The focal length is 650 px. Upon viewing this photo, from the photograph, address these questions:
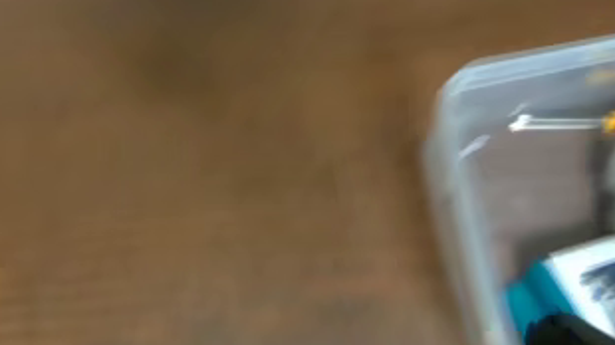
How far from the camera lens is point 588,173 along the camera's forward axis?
40.3 centimetres

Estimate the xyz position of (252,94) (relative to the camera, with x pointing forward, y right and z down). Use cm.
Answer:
(40.2, -3.5, -4.9)

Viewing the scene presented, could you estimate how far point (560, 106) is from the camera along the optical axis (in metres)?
0.41

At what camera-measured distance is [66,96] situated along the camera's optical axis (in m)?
0.39

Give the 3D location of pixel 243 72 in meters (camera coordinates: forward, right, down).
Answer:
(0.404, -0.042, -0.063)

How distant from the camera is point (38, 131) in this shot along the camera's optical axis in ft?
1.28

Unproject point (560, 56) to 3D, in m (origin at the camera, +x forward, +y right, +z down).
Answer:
(0.311, 0.114, -0.054)

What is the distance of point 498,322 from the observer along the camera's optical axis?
377mm

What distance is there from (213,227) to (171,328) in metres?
0.06

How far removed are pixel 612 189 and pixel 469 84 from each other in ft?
0.47

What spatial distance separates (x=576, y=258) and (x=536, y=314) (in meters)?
0.04

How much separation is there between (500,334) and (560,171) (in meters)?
0.10

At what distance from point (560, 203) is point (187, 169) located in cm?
21.8

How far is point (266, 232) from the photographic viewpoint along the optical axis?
1.270 feet

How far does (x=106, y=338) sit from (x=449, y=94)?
0.766 feet

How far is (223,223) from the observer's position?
38.6 cm

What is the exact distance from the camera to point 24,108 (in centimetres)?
39.1

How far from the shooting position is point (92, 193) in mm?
385
